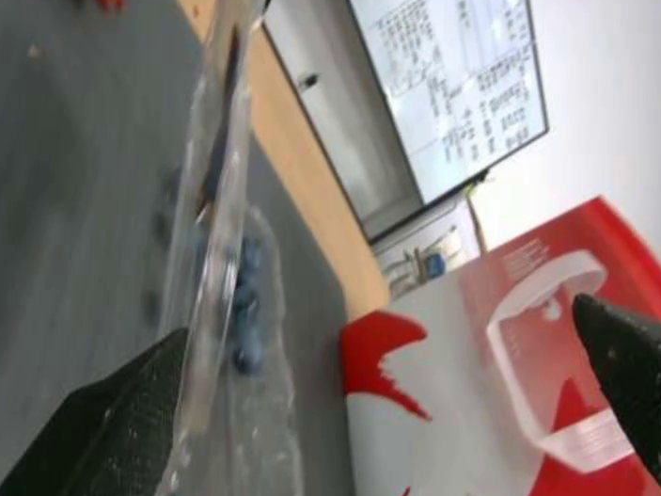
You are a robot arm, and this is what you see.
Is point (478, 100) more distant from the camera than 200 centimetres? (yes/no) yes
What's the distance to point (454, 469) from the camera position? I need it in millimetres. 353 millimetres
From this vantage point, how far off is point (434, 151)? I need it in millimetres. 2923 millimetres
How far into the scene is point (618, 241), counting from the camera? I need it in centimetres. 38.6 centimetres
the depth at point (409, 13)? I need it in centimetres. 247.1 centimetres
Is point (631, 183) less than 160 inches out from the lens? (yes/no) yes
